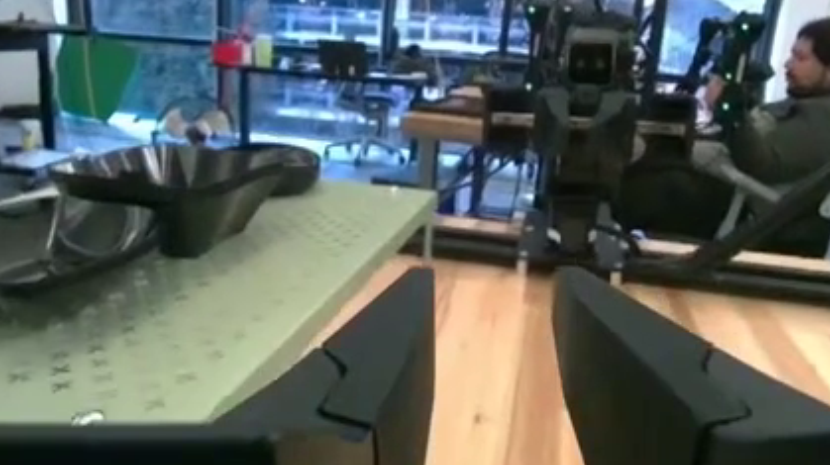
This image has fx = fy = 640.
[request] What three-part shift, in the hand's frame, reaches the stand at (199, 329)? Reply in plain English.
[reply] 10.0 centimeters left, 7.5 centimeters down and 10.9 centimeters forward in the gripper frame.
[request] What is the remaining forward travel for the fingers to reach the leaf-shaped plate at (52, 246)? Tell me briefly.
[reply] 15.4 centimeters more.
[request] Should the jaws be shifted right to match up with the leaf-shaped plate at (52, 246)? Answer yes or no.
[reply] no
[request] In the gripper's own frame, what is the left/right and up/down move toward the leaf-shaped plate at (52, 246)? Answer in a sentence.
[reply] To center the leaf-shaped plate at (52, 246) on the tool axis, the gripper moves 17.9 centimeters left and 6.3 centimeters down.
